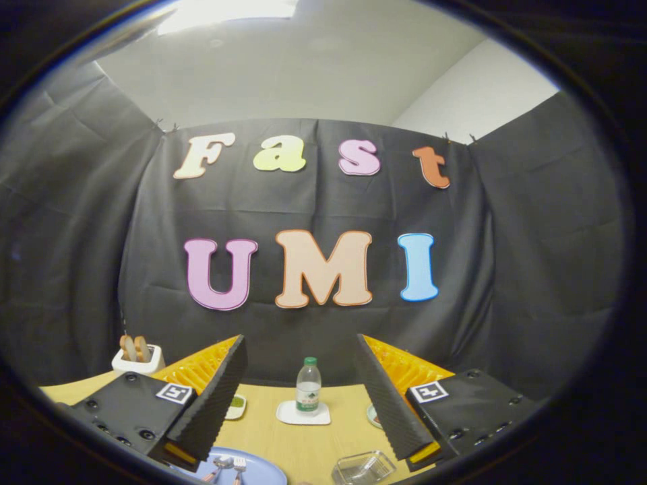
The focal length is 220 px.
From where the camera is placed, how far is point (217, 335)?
0.64 m

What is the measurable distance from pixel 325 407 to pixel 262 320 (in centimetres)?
38.8

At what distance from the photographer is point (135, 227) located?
0.72 metres

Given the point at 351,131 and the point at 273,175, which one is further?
the point at 351,131

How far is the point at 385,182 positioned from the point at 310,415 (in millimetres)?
966

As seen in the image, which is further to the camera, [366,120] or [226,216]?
[366,120]

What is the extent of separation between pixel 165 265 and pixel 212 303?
0.27 m

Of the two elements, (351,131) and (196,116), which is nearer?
(351,131)

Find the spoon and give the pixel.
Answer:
[220, 465]

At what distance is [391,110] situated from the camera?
1891mm

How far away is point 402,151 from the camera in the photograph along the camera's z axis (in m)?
0.95

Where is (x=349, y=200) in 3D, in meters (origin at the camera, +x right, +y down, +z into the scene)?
(0.102, -0.187, 0.838)

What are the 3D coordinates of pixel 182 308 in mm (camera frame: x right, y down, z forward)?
(-509, 275, 653)

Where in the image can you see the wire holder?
[363, 466]

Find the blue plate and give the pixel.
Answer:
(269, 470)

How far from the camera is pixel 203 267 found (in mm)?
705

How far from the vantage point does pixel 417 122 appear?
5.528ft

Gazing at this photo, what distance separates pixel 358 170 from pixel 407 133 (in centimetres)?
46.3

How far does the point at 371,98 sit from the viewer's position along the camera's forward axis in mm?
1740

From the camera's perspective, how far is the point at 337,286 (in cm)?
73.3
